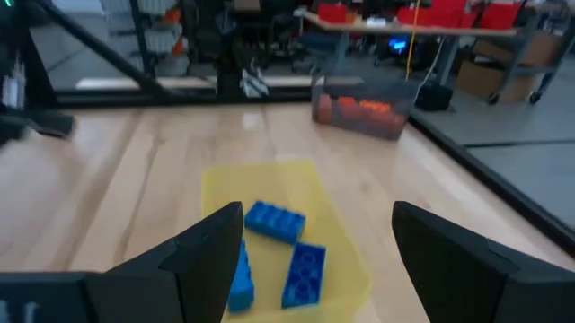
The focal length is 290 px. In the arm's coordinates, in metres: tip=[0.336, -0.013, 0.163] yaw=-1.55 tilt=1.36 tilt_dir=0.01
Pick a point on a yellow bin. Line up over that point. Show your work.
Yellow bin: at (282, 183)
Going straight down, the gripper lands: below the picture
Gap right in the picture: about -0.013 m
Gap up in the picture: about 0.202 m
Picture right, in the arm's axes = (cos(yaw), sin(yaw)) = (cos(-1.55), sin(-1.55)) = (0.021, -1.000)
Picture up, in the arm's axes = (-sin(yaw), cos(yaw)) = (1.000, 0.021)
Move = gap right * picture right + gap up * picture up = -0.013 * (0.021, -1.000) + 0.202 * (1.000, 0.021) = (0.202, 0.017) m
New position = tip + move = (0.336, -0.013) + (0.202, 0.017) = (0.538, 0.004) m
Length of the move = sqrt(0.202^2 + 0.017^2) = 0.203 m
Lined up to begin with (within 0.02 m)? 0.203 >= 0.02, so no
